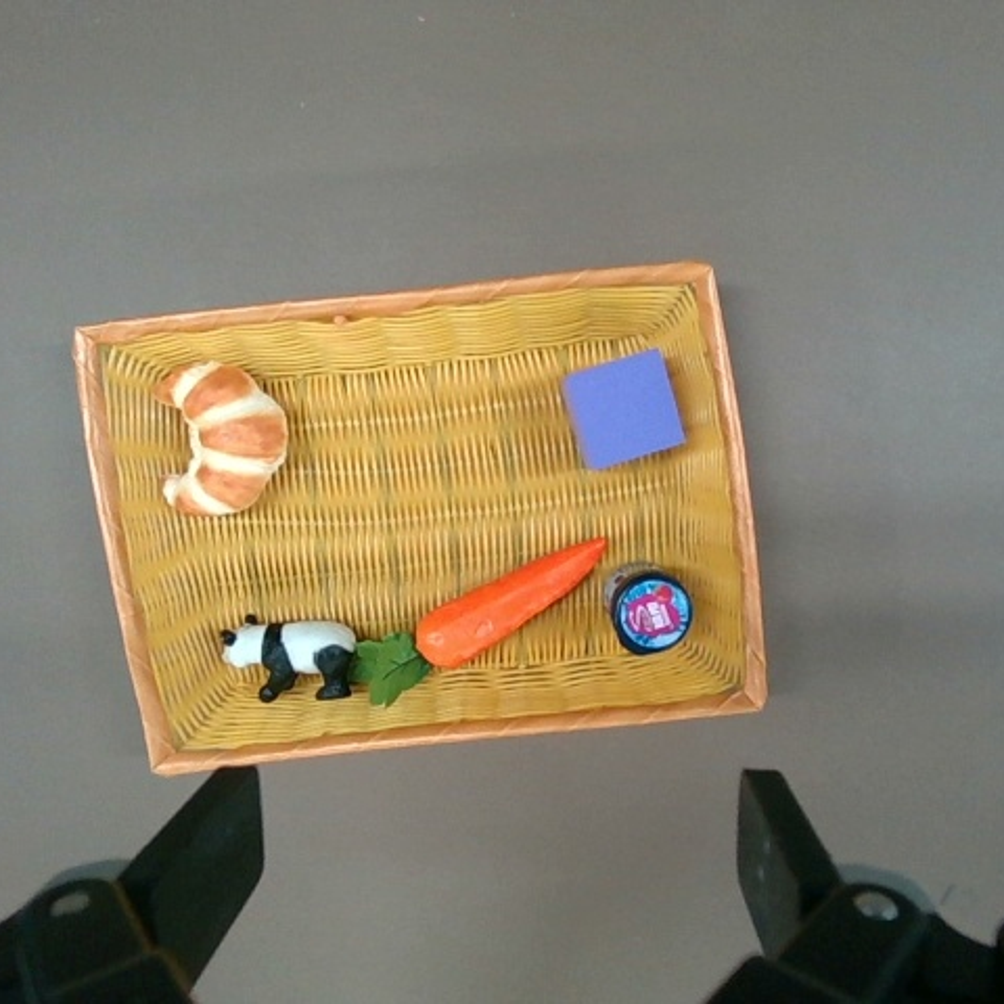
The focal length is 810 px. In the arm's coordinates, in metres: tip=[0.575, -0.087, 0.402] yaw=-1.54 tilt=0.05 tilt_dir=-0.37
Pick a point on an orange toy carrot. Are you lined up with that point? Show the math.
Orange toy carrot: at (467, 626)
Where the gripper would land: (525, 581)
Offset right in the picture ≈ -0.039 m
Offset up in the picture ≈ -0.027 m
Picture right, in the arm's axes = (cos(yaw), sin(yaw)) = (cos(-1.54), sin(-1.54)) = (0.031, -1.000)
Picture up, in the arm's axes = (-sin(yaw), cos(yaw)) = (1.000, 0.031)
Move = offset right × picture right + offset up × picture up = -0.039 × (0.031, -1.000) + (-0.027) × (1.000, 0.031) = (-0.028, 0.038) m
New position = tip + move = (0.575, -0.087) + (-0.028, 0.038) = (0.547, -0.049) m
Length of the move = √((-0.028)² + 0.038²) = 0.047 m
Lined up (within 0.02 m)? 0.047 ≥ 0.02, so no
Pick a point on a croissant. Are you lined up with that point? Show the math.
Croissant: at (239, 427)
Where the gripper would land: (525, 581)
Offset right in the picture ≈ -0.177 m
Offset up in the picture ≈ 0.105 m
Picture right, in the arm's axes = (cos(yaw), sin(yaw)) = (cos(-1.54), sin(-1.54)) = (0.031, -1.000)
Picture up, in the arm's axes = (-sin(yaw), cos(yaw)) = (1.000, 0.031)
Move = offset right × picture right + offset up × picture up = -0.177 × (0.031, -1.000) + 0.105 × (1.000, 0.031) = (0.100, 0.180) m
New position = tip + move = (0.575, -0.087) + (0.100, 0.180) = (0.675, 0.093) m
Length of the move = √(0.100² + 0.180²) = 0.206 m
Lined up (within 0.02 m)? 0.206 ≥ 0.02, so no
